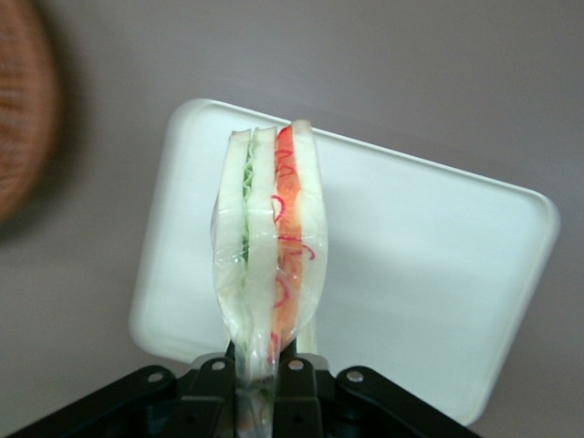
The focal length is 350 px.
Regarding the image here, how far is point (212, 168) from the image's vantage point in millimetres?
347

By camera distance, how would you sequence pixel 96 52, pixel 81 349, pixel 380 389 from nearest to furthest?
pixel 380 389
pixel 96 52
pixel 81 349

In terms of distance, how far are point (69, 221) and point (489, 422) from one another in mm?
494

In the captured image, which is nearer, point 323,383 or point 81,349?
point 323,383

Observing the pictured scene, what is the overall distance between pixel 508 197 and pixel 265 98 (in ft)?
0.834

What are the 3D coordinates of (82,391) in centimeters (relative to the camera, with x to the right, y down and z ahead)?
(-23.6, 18.6, 39.1)

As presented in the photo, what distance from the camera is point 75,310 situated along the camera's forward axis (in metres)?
0.376

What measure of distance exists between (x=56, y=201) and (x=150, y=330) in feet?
0.537

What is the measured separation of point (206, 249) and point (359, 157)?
0.586ft

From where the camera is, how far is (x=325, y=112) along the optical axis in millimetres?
337

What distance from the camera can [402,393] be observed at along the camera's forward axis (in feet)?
0.333

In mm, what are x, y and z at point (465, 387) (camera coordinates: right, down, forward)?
(183, 175, 376)

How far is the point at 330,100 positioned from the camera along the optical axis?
336 mm

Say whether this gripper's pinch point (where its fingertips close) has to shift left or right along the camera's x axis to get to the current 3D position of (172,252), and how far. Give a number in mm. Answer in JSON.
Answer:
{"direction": "left", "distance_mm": 112}

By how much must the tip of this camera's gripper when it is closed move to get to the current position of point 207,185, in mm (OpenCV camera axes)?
(-74, -90, 187)

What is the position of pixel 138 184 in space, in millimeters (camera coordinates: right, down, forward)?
(-156, -39, 352)

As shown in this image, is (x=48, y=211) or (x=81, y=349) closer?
(x=48, y=211)

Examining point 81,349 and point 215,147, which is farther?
point 81,349

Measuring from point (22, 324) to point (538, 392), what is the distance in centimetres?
55.9

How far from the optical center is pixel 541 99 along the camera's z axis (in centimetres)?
32.9

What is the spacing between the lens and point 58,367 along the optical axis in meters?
0.387

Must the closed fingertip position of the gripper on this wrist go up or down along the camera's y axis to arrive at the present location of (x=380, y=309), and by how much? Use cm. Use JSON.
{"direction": "down", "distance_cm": 3.6}

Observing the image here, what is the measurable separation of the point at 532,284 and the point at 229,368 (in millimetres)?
356

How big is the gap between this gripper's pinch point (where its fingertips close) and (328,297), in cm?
20.8

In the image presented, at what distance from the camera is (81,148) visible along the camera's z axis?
347mm

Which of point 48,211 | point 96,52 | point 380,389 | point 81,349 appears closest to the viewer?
point 380,389

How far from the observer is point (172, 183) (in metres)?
0.351
